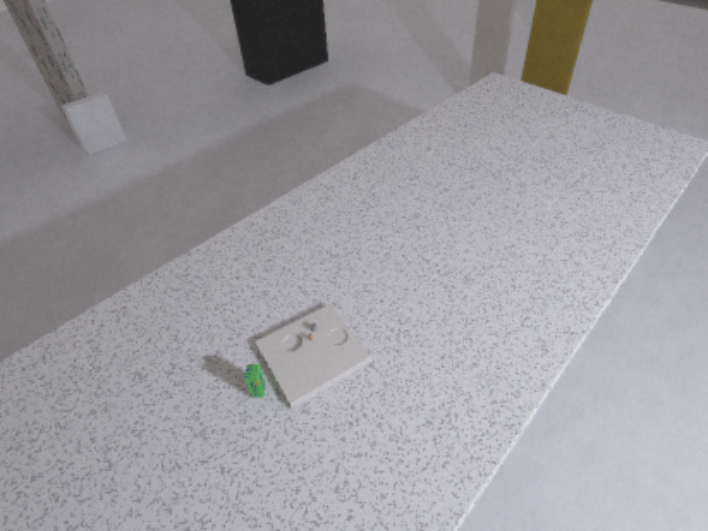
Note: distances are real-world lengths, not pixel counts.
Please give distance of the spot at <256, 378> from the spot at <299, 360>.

approximately 75 mm

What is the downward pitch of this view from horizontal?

approximately 46°

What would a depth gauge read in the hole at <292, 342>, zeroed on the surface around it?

approximately 7 mm

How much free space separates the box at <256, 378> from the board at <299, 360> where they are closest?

approximately 13 mm

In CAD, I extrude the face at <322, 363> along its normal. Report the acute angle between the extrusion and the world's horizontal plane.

approximately 90°

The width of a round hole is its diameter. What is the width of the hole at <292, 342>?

approximately 31 mm

